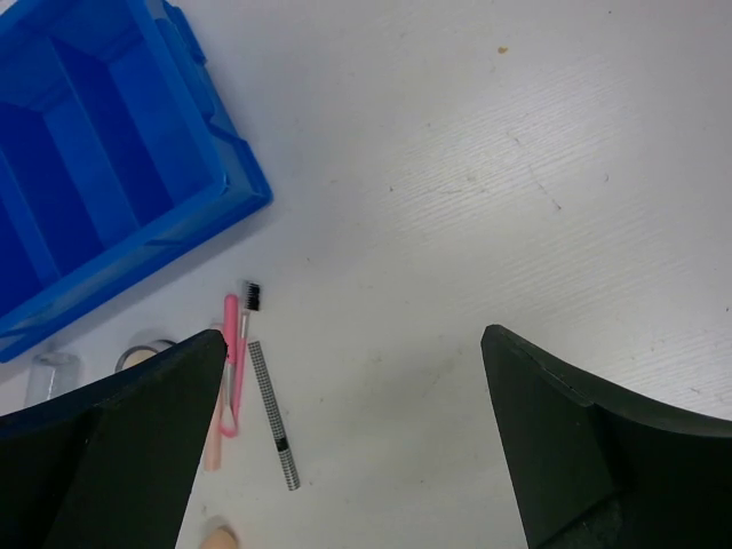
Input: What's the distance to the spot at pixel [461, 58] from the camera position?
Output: Around 33 centimetres
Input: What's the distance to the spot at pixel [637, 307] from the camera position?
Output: Around 32 centimetres
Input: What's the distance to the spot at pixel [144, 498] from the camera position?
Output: Around 10 centimetres
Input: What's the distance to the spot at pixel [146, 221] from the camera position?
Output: Around 35 centimetres
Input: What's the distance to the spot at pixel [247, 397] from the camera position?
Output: Around 39 centimetres
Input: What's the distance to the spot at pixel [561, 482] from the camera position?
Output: Around 9 centimetres
